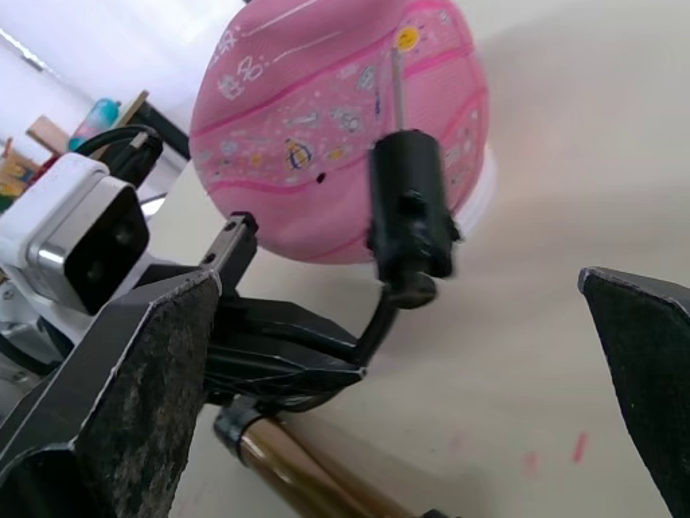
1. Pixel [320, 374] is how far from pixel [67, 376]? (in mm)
131 mm
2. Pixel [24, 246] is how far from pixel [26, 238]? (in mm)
3 mm
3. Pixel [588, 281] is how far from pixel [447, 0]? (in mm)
190 mm
